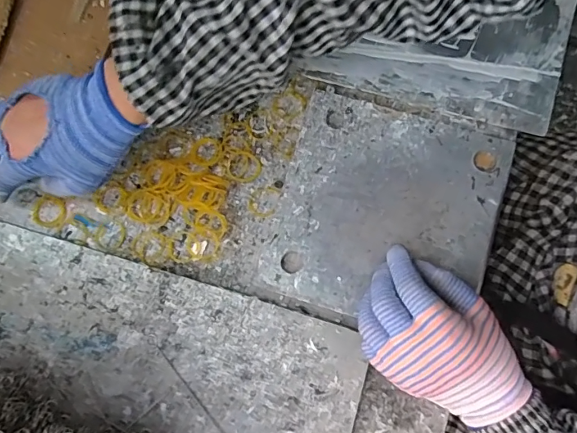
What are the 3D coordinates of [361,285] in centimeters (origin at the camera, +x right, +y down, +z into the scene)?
(6.5, 6.1, 39.6)

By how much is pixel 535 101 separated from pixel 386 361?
275mm

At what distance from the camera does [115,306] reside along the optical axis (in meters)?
0.392

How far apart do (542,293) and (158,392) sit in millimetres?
379

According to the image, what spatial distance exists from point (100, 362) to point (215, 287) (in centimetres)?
11.6

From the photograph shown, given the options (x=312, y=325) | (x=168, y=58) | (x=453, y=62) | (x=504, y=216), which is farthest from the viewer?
(x=504, y=216)

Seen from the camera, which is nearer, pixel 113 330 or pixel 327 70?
pixel 113 330

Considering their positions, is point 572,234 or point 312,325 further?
point 572,234

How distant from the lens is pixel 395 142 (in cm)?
41.6

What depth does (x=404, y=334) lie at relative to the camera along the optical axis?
336 mm

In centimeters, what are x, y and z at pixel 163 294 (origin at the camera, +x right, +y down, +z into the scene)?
(-11.0, 6.8, 39.3)

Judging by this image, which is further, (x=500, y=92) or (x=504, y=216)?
(x=504, y=216)

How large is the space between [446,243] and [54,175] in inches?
13.11

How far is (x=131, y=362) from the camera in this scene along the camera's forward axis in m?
0.384

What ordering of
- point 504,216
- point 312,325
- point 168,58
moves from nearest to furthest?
point 168,58
point 312,325
point 504,216

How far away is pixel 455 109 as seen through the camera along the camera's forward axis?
16.48 inches

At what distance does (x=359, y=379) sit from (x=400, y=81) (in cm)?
27.4

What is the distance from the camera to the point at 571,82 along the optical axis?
1133mm

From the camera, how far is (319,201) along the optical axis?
0.409 m

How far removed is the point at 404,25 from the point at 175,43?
15.8 cm

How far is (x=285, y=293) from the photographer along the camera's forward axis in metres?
0.398

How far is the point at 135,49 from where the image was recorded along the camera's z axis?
0.301 meters

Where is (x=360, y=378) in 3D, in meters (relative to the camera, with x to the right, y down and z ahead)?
(0.061, 0.136, 0.377)
